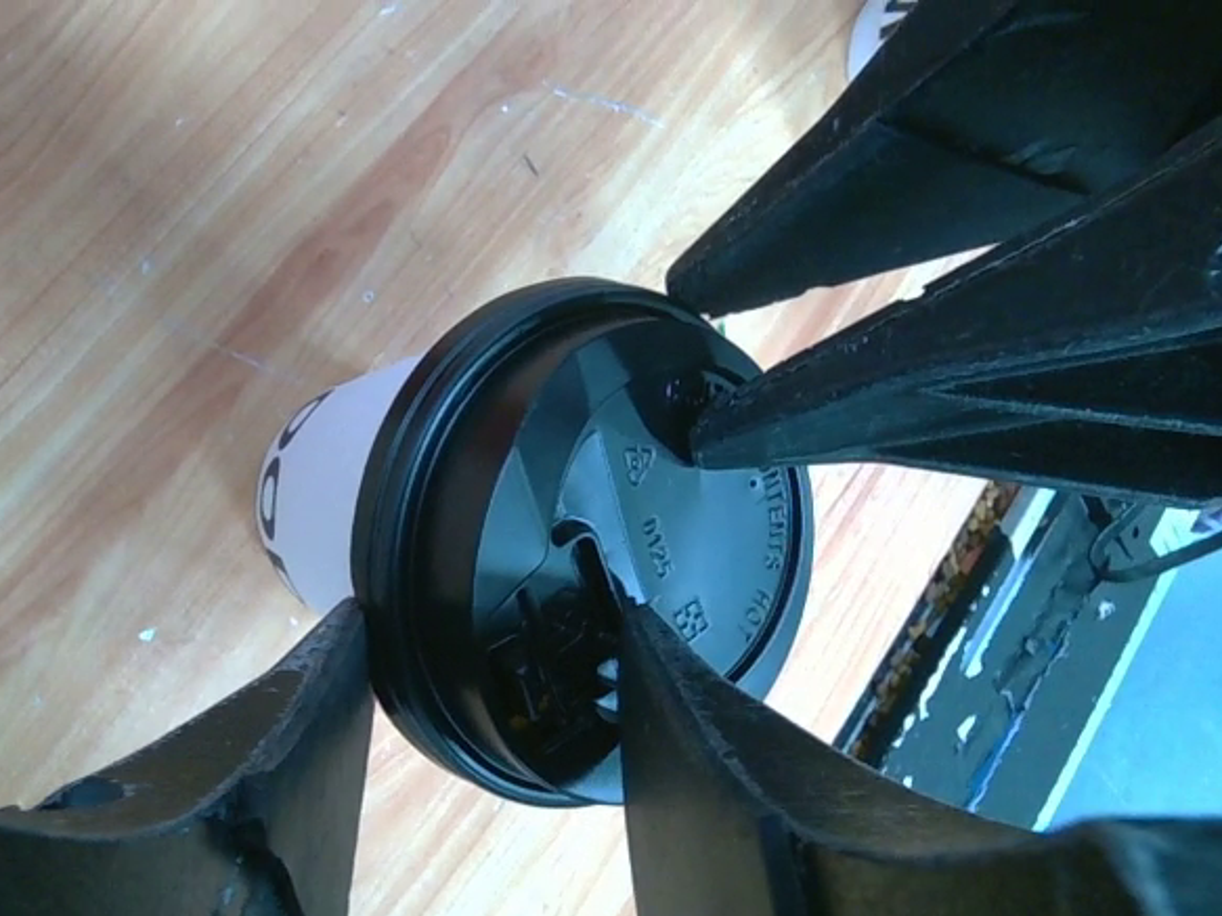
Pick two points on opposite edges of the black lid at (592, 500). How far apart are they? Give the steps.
Real size ≈ 8.4 cm
Edges: (518, 800), (645, 291)
Size in pixels = sqrt((645 - 518)^2 + (800 - 291)^2) = 525 px
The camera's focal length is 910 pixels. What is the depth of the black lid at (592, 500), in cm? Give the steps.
Distance from the camera = focal length * real size / size in pixels = 910 * 8.4 / 525 = 14.6 cm
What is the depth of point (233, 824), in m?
0.069
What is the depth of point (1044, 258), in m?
0.101
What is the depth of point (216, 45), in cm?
21.7
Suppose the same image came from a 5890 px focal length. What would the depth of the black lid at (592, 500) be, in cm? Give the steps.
Distance from the camera = focal length * real size / size in pixels = 5890 * 8.4 / 525 = 94.2 cm
